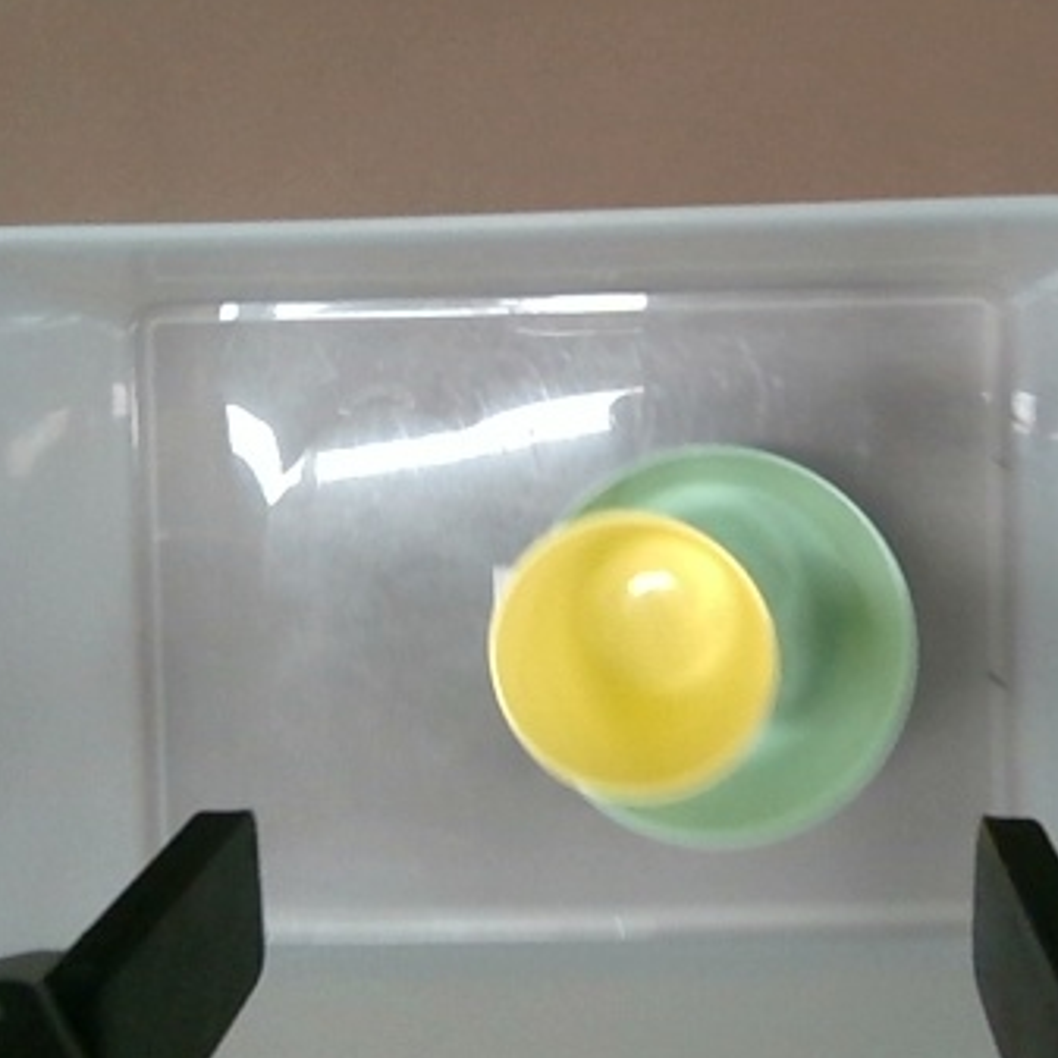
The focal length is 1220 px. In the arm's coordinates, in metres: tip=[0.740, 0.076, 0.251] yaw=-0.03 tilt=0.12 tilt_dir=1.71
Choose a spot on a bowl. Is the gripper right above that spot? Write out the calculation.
Bowl: pixel (849, 670)
Going straight down, the gripper lands at: (670, 685)
Error right in the picture ≈ 0.053 m
Error up in the picture ≈ -0.004 m
Picture right, in the arm's axes = (cos(yaw), sin(yaw)) = (cos(-0.03), sin(-0.03)) = (1.000, -0.030)
Picture up, in the arm's axes = (-sin(yaw), cos(yaw)) = (0.030, 1.000)
Move = error right * picture right + error up * picture up = 0.053 * (1.000, -0.030) + (-0.004) * (0.030, 1.000) = (0.053, -0.006) m
Target = tip + move = (0.740, 0.076) + (0.053, -0.006) = (0.793, 0.070) m
Distance to move = sqrt(0.053^2 + (-0.006)^2) = 0.053 m
Lined up (within 0.02 m)? 0.053 >= 0.02, so no
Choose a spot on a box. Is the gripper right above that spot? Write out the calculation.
Box: pixel (26, 607)
Going straight down, the gripper lands at: (670, 685)
Error right in the picture ≈ -0.190 m
Error up in the picture ≈ 0.020 m
Picture right, in the arm's axes = (cos(yaw), sin(yaw)) = (cos(-0.03), sin(-0.03)) = (1.000, -0.030)
Picture up, in the arm's axes = (-sin(yaw), cos(yaw)) = (0.030, 1.000)
Move = error right * picture right + error up * picture up = -0.190 * (1.000, -0.030) + 0.020 * (0.030, 1.000) = (-0.189, 0.026) m
Target = tip + move = (0.740, 0.076) + (-0.189, 0.026) = (0.551, 0.102) m
Distance to move = sqrt((-0.189)^2 + 0.026^2) = 0.191 m
Lined up (within 0.02 m)? 0.191 >= 0.02, so no
